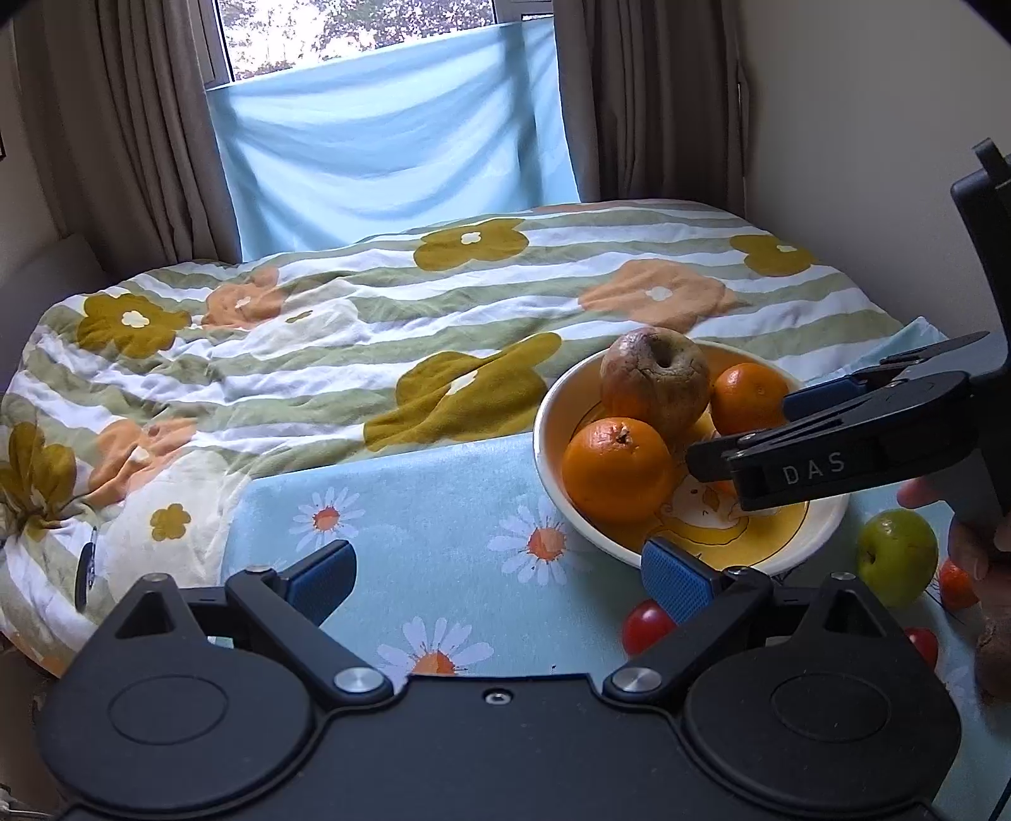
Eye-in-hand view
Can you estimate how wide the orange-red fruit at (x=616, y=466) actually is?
Approximately 5.8 centimetres.

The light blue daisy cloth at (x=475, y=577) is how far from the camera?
I'd estimate 25.5 centimetres.

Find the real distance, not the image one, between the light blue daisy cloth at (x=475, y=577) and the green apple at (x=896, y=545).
Around 23.6 centimetres, point to point.

